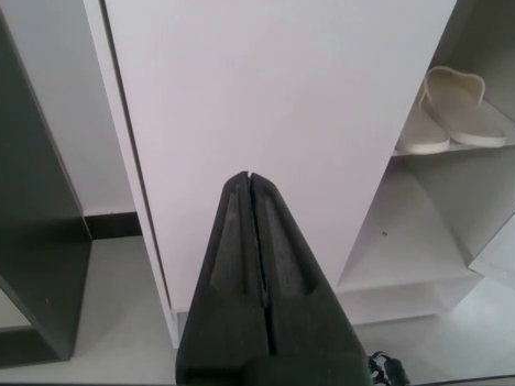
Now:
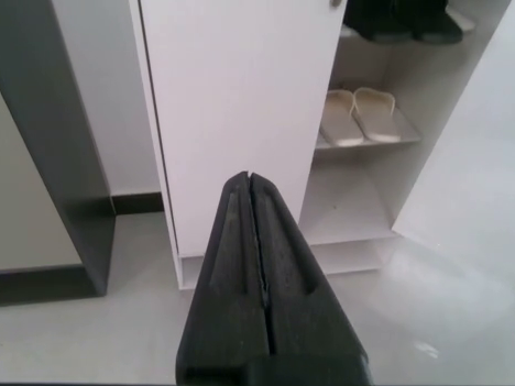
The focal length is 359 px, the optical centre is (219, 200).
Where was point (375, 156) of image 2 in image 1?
[435, 166]
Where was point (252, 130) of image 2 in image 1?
[294, 130]
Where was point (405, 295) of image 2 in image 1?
[479, 351]
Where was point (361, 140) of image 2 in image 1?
[447, 144]
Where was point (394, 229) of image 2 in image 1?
[473, 266]
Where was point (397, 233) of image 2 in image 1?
[477, 272]
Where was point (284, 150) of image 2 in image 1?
[341, 162]
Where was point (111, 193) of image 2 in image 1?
[84, 212]
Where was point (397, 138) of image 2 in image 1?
[502, 140]
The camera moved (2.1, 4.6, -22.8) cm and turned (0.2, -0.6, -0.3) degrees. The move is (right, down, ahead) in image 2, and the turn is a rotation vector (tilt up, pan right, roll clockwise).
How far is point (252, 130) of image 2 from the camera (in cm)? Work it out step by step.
In image 1: (294, 130)
Lens distortion: small
Without the rotation = (294, 130) rotated by (-0.2, 0.6, 0.3) degrees = (298, 132)
Disparity in x = 298 - 252 = 46 px
Pixels from centre = 298 - 219 = 79 px
Depth = (focal length * move right - pixels from centre * move ahead) / disparity = (359 * 2.1 - 79 * (-22.8)) / 46 = (753.9 - (-1801.2)) / 46 = 2555.1 / 46 = 55.5 cm
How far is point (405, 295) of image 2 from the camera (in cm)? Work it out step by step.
In image 1: (479, 351)
Lens distortion: small
Without the rotation = (479, 351) rotated by (-0.2, 0.6, 0.3) degrees = (484, 355)
Disparity in x = 484 - 405 = 79 px
Pixels from centre = 484 - 219 = 265 px
Depth = (focal length * move right - pixels from centre * move ahead) / disparity = (359 * 2.1 - 265 * (-22.8)) / 79 = (753.9 - (-6042)) / 79 = 6795.9 / 79 = 86.0 cm
